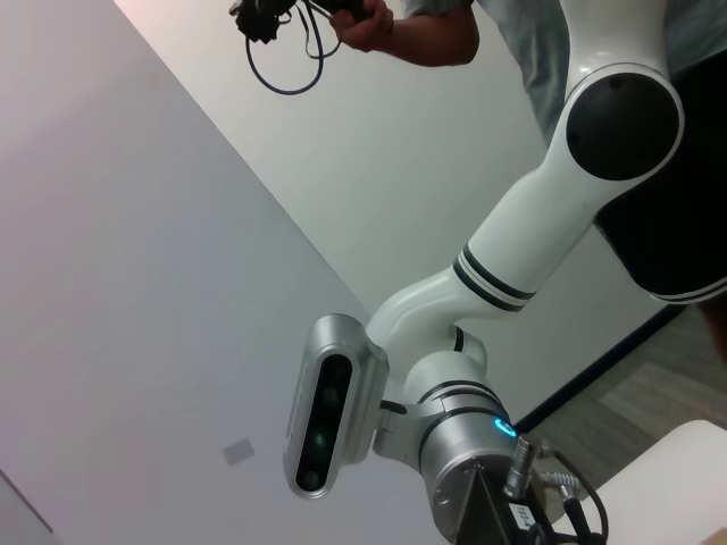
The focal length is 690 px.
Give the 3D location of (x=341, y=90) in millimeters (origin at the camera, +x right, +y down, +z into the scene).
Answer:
(-50, -636, 2374)

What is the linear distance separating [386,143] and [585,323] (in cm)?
125.6

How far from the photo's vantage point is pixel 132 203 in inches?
29.71

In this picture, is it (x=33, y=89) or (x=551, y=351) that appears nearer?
(x=33, y=89)

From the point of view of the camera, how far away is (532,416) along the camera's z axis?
3.01 meters

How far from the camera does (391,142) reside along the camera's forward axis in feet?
7.88

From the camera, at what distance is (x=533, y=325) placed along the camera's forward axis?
9.747 ft

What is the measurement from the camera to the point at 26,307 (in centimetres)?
74.3

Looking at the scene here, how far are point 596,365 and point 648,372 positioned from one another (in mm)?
232

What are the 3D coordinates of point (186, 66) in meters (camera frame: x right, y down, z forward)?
(-0.560, -0.694, 2.307)

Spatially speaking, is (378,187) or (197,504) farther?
(378,187)

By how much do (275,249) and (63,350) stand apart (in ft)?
0.82

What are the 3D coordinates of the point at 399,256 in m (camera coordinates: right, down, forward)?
(0.154, -0.070, 2.456)

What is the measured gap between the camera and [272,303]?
76.7 centimetres

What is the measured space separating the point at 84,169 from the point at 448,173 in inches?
71.14

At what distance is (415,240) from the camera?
2.45 meters

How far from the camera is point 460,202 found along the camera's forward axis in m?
2.45

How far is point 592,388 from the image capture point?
306.4cm

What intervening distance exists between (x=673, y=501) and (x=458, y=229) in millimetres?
1852

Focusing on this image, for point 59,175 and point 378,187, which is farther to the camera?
point 378,187

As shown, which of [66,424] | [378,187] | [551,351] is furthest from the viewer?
[551,351]

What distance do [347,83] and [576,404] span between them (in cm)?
171.5

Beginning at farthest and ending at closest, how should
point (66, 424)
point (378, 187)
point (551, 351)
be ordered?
point (551, 351) > point (378, 187) > point (66, 424)
